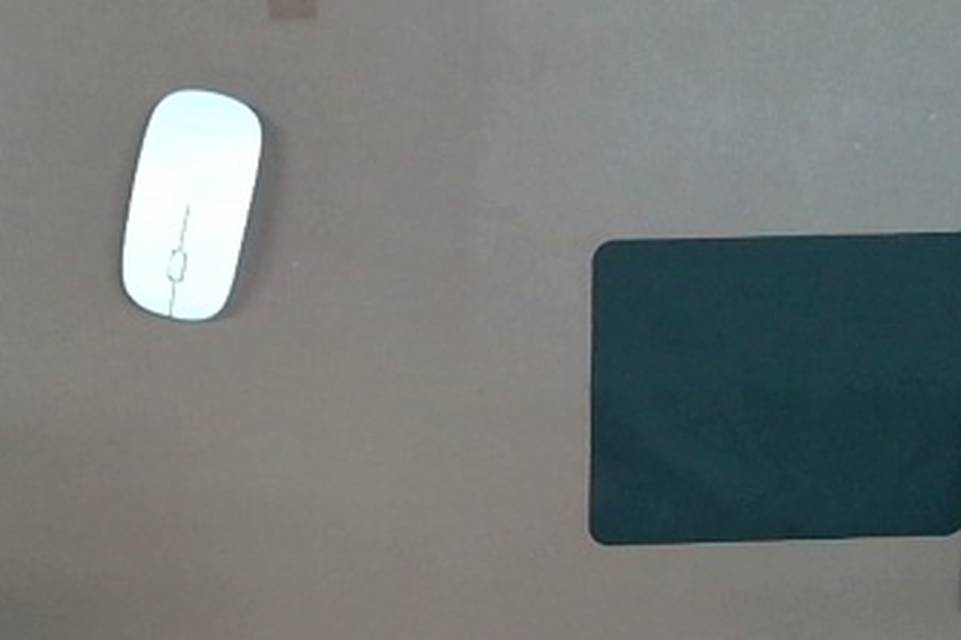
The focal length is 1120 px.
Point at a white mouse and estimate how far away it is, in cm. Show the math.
Pixel: (202, 144)
Endpoints: (167, 317), (212, 92)
Span in pixels = sqrt((212 - 167)**2 + (317 - 92)**2) = 229 px
True span ~ 11.4 cm
Distance from the camera = focal length * true span / span in pixels = 1120 * 11.4 / 229 = 55.8 cm
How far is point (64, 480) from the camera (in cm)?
59.6
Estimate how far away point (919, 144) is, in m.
0.566
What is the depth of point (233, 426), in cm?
59.1
